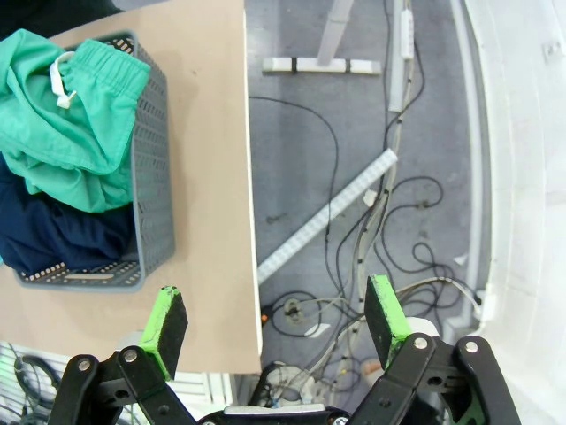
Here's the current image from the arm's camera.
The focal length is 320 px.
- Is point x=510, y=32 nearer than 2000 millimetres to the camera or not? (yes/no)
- yes
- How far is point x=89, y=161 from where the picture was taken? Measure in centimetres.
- 30 centimetres
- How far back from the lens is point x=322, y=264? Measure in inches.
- 46 inches
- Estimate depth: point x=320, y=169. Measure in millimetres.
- 1122 millimetres
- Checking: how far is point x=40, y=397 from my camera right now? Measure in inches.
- 23 inches
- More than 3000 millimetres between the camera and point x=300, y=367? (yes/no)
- no
